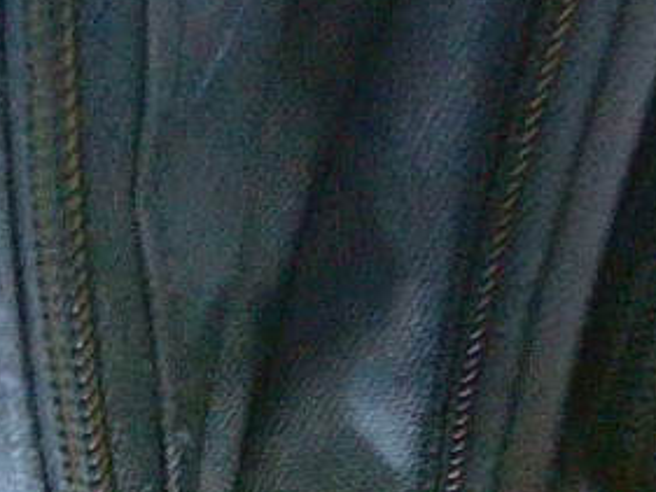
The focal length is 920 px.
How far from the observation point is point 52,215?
8.4 cm

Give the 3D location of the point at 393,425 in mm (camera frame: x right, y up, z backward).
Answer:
(7, -18, -93)

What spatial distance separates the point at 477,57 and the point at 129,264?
0.038m

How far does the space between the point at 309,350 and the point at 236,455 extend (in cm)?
1.6

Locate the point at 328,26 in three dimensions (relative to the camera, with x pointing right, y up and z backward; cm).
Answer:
(0.0, 2.3, -9.5)

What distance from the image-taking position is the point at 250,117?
0.095 meters

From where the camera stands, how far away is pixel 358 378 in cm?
9.4

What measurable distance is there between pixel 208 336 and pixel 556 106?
0.044 metres

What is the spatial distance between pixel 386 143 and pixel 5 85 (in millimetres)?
35

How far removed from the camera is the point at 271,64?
0.095m

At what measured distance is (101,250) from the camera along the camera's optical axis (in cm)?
8.8

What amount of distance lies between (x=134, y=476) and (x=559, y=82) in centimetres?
5.8

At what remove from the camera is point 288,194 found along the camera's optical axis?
3.88 inches

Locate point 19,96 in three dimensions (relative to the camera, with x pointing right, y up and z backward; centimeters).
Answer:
(-2.6, 1.3, -8.1)

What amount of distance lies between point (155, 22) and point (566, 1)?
36 millimetres

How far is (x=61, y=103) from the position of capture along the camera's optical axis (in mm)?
82

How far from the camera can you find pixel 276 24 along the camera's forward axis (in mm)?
93

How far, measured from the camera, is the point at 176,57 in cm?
8.7
